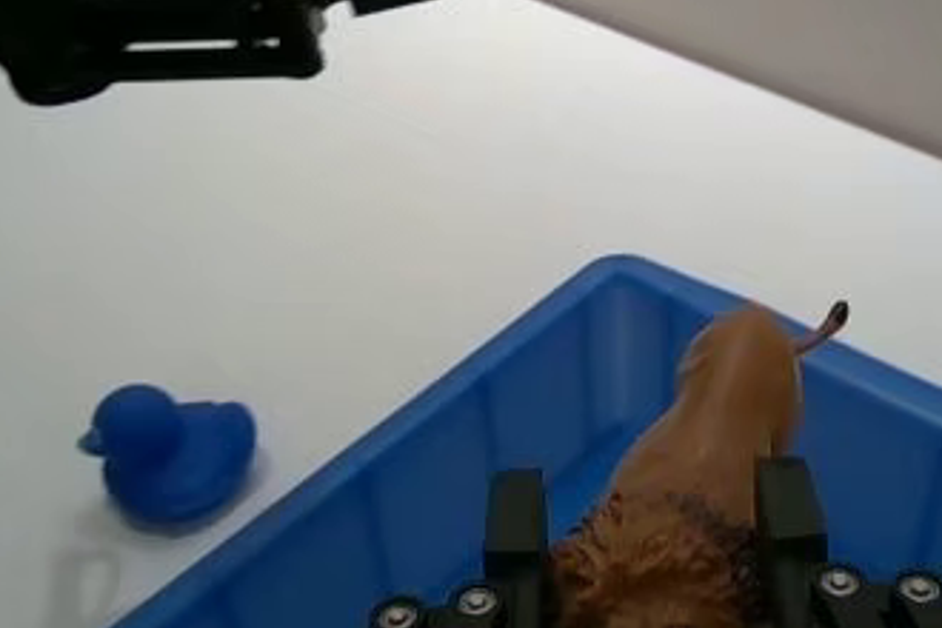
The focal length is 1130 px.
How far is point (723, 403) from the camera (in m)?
0.184
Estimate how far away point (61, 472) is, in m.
0.398
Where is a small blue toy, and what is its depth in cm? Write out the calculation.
Pixel: (175, 461)
Endpoints: (81, 441), (246, 475)
Size in the image = sqrt((246 - 81)**2 + (475 - 441)**2) = 168 px
Real size ~ 5.3 cm
Depth = focal length * real size / size in the image = 1130 * 5.3 / 168 = 35.6 cm
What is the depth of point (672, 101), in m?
0.598
